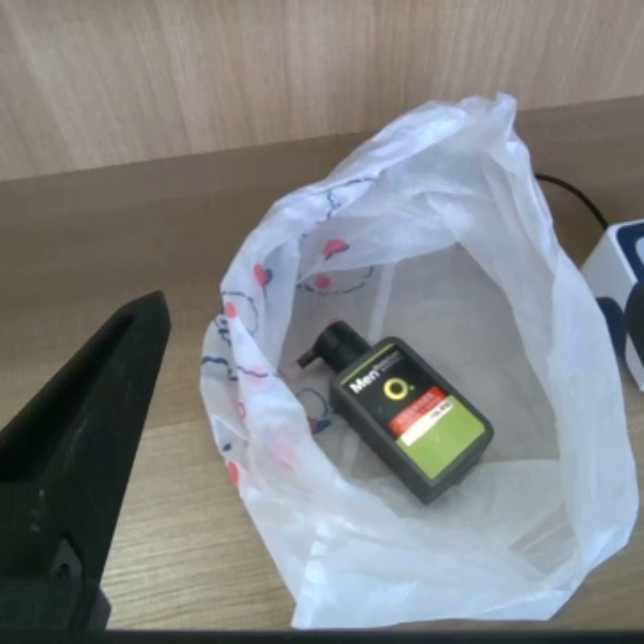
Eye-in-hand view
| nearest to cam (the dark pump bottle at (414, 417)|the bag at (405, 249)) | The dark pump bottle |
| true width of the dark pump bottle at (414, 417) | 2.4 in |
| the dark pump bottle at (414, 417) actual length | 5.0 in |
